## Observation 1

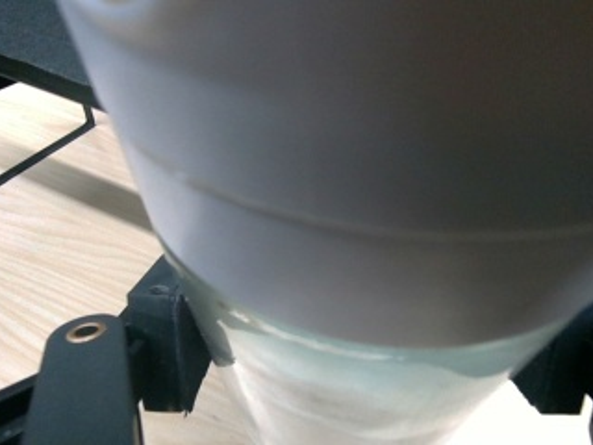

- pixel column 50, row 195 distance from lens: 45.6 centimeters.
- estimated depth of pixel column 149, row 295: 7.3 centimeters.
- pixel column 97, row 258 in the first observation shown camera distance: 39.9 centimeters.
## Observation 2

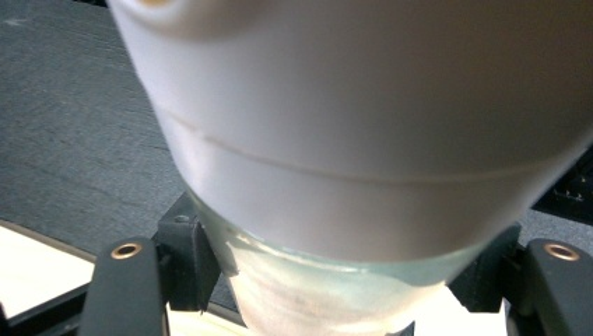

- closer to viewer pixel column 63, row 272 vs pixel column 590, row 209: Pixel column 63, row 272.
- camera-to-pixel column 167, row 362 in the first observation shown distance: 7.4 centimeters.
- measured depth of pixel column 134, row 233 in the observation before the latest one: 42.7 centimeters.
